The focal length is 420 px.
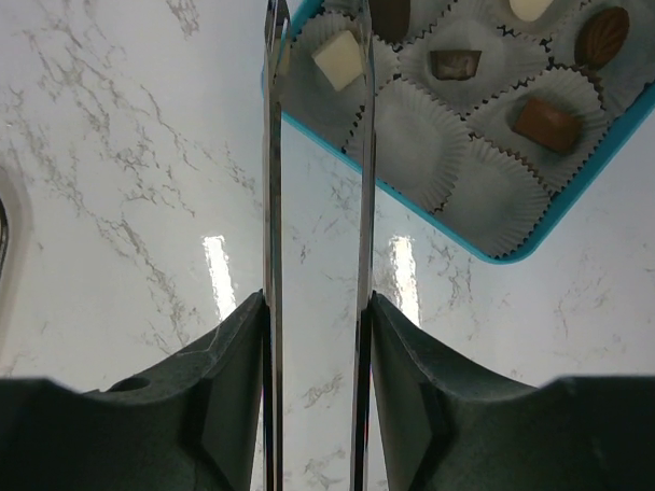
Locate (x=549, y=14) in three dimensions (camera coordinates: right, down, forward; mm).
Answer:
(130, -135, 244)

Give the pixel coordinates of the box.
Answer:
(443, 220)

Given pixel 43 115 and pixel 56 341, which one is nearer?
pixel 43 115

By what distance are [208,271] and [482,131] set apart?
21.1cm

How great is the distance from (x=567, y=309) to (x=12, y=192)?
1.366 feet

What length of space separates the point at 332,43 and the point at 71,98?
0.632ft

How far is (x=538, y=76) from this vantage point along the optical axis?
0.245 meters

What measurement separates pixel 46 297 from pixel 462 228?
0.318 m

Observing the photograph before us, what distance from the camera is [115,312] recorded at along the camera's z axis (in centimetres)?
32.4

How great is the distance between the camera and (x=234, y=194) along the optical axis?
0.300m

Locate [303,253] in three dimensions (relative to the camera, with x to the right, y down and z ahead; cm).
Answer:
(-1.7, 0.6, 30.4)

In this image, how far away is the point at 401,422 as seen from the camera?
8.6cm

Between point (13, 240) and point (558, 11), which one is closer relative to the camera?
point (558, 11)

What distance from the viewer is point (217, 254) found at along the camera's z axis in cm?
30.9

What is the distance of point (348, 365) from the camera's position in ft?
1.036

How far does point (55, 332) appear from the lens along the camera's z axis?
331mm

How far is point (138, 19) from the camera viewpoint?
0.932 feet

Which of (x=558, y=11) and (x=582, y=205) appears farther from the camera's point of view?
(x=582, y=205)
